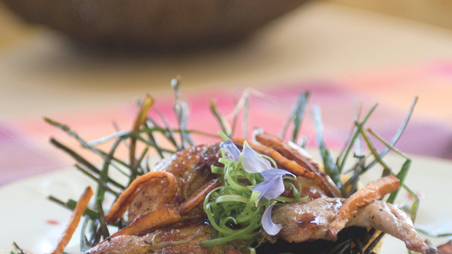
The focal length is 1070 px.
Q: What length does the shredded green garnish located at 241,202 have? Report lengths in cm. No need to be exact. Return JSON.
A: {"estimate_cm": 4}
